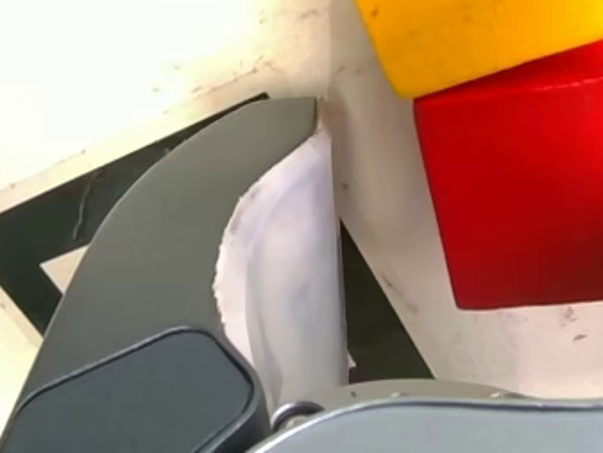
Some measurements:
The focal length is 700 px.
From the camera's point of view, which is nearer: the red cube located at (564, 172) or the point at (169, 63)? Answer in JSON.
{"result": "red cube located at (564, 172)"}

Is the point at (77, 196) less than 4 inches from the camera? Answer in JSON.
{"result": false}

In this picture, how far from the camera is the point at (544, 285), in inches? Answer in JSON.
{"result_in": 4.6}

What is the depth value of the point at (392, 192), in inches? Answer in JSON.
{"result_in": 6.3}

